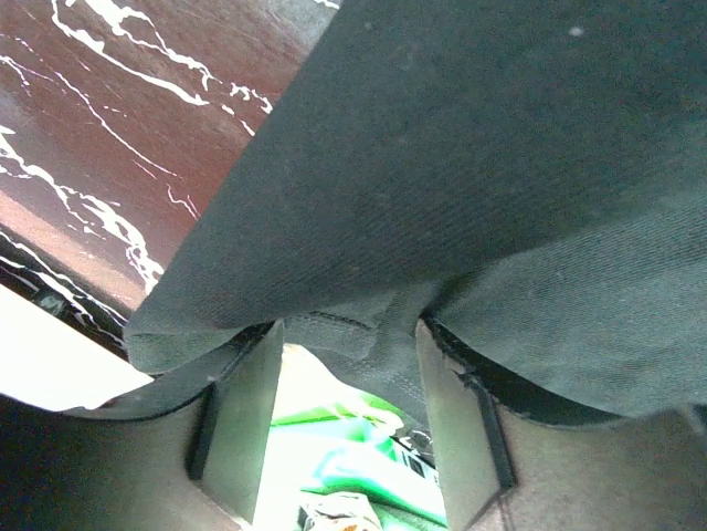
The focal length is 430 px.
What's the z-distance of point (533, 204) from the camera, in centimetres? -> around 9.5 centimetres
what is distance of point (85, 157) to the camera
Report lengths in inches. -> around 5.9 inches
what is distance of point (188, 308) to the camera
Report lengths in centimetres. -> around 13.1 centimetres
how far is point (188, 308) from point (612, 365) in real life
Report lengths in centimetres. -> around 13.1 centimetres
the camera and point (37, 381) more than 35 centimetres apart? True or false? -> false
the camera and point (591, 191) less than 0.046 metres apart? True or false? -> false
